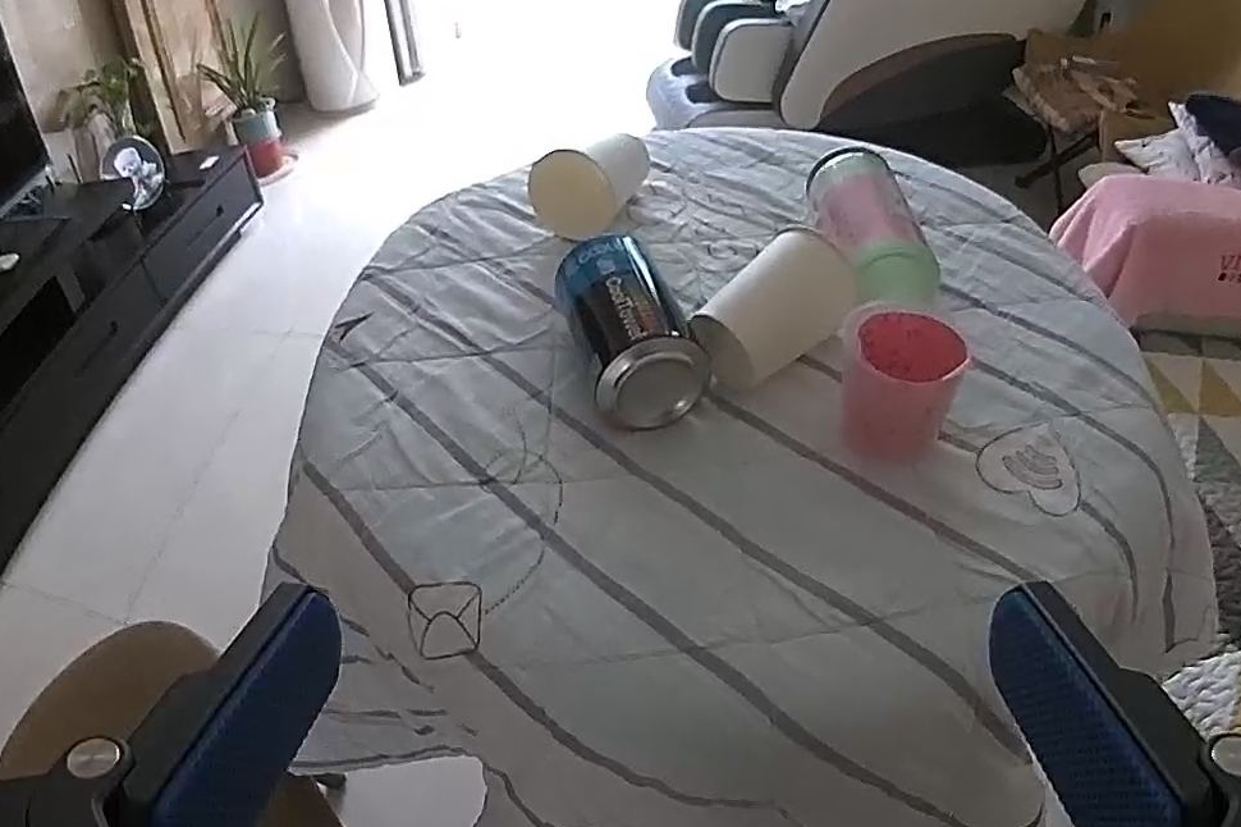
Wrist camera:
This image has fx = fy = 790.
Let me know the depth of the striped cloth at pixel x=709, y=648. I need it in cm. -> 33.2 centimeters
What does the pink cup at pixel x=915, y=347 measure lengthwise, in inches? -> 3.3 inches
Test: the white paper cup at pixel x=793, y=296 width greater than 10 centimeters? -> No
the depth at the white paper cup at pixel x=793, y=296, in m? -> 0.441 meters
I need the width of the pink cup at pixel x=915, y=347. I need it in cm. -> 5.9 centimeters
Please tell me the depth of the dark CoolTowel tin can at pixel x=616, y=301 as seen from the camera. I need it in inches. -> 16.9 inches
